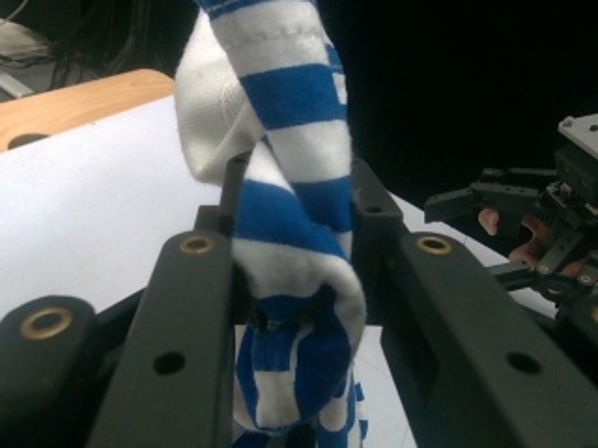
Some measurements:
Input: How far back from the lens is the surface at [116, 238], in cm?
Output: Around 31.0 cm.
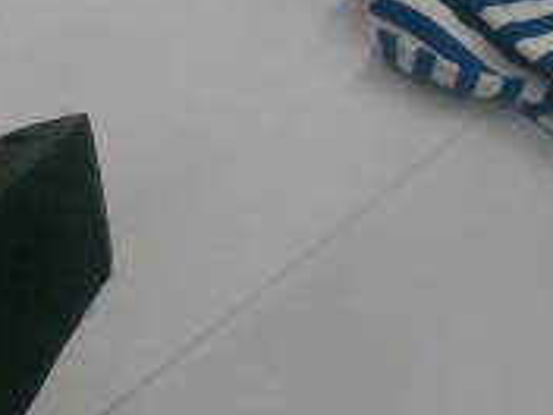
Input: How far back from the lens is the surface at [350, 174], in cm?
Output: Around 25.1 cm.
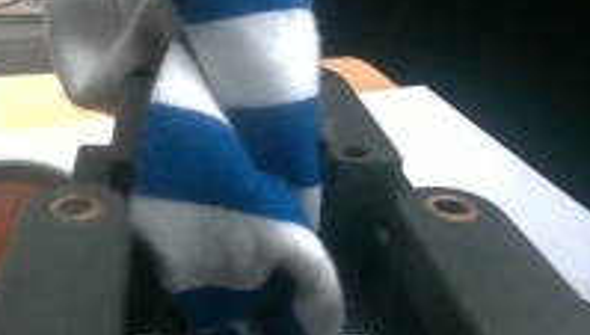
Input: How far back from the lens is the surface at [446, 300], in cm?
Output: Around 7.0 cm.
